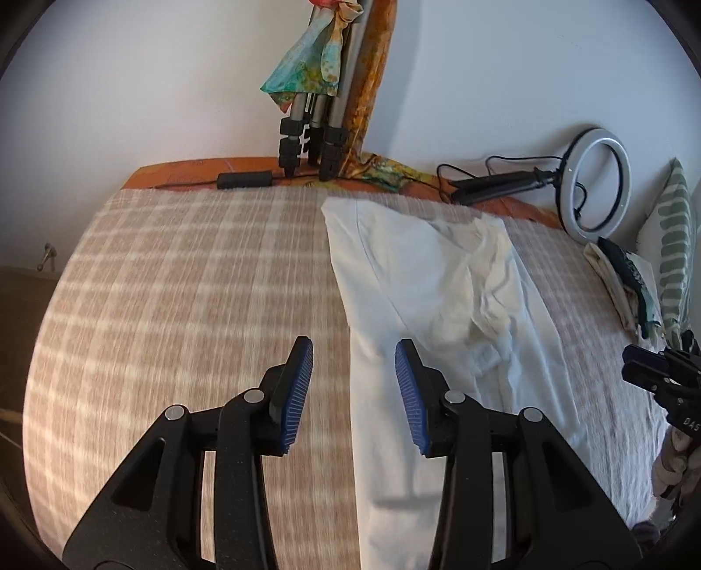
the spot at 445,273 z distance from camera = 244 millimeters
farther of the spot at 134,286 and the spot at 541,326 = the spot at 541,326
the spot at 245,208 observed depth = 269 millimeters
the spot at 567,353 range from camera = 231 millimeters
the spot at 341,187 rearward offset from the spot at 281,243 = 73 millimeters
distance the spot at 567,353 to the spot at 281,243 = 333 millimeters
